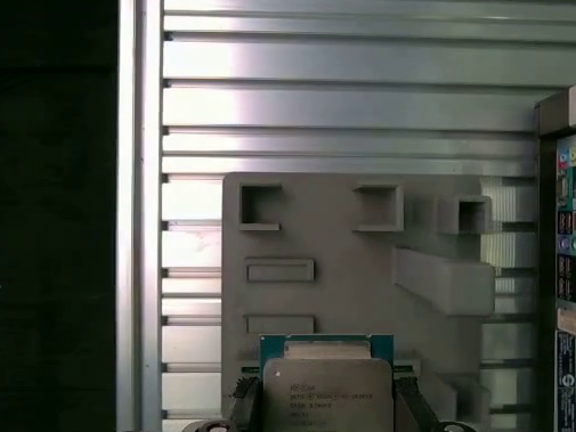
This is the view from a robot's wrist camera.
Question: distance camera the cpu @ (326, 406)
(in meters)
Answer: 0.147

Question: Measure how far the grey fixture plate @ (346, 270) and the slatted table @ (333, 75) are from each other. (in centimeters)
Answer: 16.5

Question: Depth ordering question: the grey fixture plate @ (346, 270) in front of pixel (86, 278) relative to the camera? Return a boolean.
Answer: True

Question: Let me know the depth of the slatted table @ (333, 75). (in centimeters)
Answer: 38.2

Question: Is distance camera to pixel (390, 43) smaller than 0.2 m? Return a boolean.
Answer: False

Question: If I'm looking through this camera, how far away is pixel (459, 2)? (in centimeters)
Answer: 38.4

